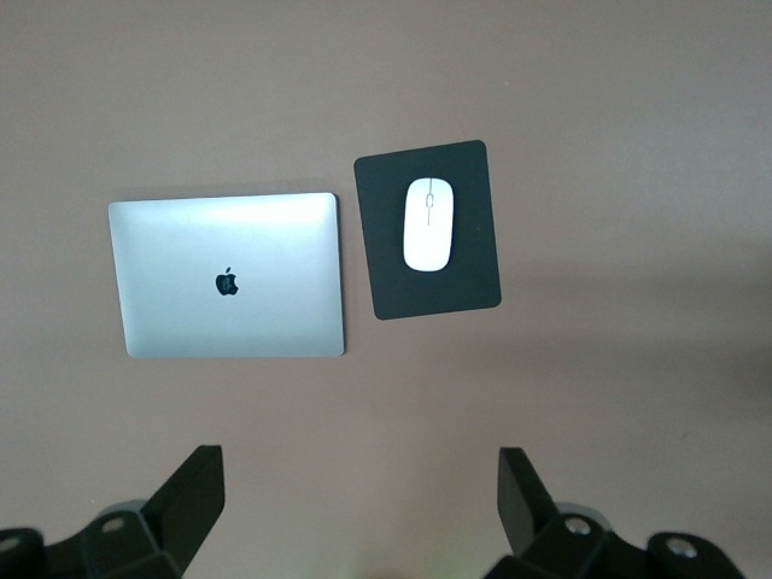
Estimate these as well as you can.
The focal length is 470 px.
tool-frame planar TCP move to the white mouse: 5.8 cm to the right, 14.6 cm up
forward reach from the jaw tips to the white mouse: 41.5 cm
